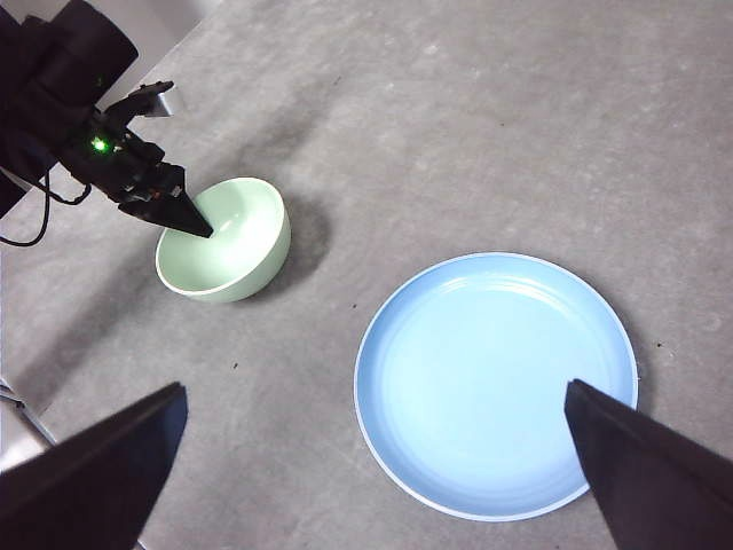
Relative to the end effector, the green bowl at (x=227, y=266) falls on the left.
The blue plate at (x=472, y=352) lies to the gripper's right.
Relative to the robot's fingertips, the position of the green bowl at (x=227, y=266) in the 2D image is higher.
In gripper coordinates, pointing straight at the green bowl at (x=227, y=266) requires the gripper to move down.
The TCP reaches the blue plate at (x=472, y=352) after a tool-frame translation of 7.6 cm to the right, 13.4 cm down and 25.3 cm forward.
